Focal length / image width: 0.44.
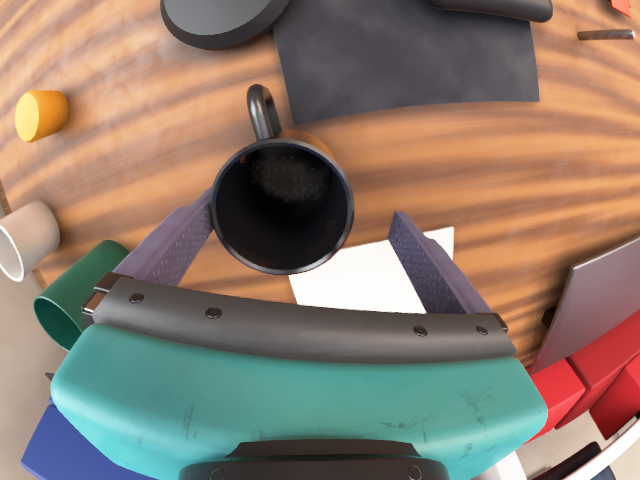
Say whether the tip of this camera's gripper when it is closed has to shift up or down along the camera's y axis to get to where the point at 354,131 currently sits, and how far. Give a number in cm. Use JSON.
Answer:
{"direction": "up", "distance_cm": 7.4}

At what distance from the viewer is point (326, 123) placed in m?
0.227

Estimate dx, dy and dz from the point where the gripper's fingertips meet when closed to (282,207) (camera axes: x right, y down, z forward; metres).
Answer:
(-0.026, -0.010, 0.047)

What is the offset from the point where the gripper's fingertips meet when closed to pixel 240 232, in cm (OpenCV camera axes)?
(-4.8, 1.5, -1.3)

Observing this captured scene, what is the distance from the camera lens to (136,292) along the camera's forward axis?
6.9cm

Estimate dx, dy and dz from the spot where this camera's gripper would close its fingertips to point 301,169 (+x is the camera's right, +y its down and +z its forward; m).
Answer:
(-0.007, -0.041, 0.032)

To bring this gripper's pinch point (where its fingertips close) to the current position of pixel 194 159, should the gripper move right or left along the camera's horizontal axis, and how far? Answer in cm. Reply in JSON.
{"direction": "left", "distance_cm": 10.7}

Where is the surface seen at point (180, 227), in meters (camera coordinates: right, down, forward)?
(-0.071, -0.006, 0.131)

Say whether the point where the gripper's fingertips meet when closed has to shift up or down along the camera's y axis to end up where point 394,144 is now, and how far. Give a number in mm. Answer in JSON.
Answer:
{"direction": "up", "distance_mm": 66}

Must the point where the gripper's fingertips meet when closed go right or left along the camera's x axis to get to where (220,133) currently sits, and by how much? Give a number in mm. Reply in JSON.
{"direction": "left", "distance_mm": 79}

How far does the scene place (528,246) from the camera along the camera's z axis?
0.295 m

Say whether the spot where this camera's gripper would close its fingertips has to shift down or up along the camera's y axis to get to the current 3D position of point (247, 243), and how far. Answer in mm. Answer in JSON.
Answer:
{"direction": "down", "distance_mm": 22}

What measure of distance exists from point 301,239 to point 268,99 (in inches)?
4.28

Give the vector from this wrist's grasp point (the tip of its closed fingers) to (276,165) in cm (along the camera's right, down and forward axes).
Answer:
(-2.9, -4.5, 2.9)

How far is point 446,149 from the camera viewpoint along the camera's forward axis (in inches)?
9.44

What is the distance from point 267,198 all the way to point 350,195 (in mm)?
112

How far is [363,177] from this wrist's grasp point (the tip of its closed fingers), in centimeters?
7.5

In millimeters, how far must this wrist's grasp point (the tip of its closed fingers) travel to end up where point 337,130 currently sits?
82

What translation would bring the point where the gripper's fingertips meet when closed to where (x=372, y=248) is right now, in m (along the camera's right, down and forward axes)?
(0.061, 0.029, 0.071)

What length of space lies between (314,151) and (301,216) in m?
0.113
